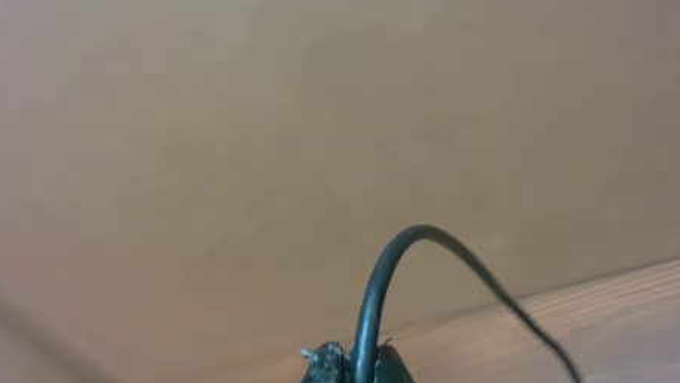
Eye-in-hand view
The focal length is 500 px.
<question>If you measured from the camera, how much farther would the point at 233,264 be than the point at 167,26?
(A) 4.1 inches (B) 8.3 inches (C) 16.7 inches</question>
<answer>B</answer>
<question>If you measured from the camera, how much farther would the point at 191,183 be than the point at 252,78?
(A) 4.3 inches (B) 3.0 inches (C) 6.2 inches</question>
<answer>A</answer>
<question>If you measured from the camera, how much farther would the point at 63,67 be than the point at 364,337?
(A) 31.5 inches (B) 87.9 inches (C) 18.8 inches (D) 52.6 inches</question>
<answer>C</answer>
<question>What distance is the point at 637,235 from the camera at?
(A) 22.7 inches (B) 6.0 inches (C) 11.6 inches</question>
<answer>A</answer>
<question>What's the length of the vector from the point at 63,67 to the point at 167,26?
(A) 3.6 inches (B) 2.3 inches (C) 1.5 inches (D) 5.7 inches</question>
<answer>D</answer>
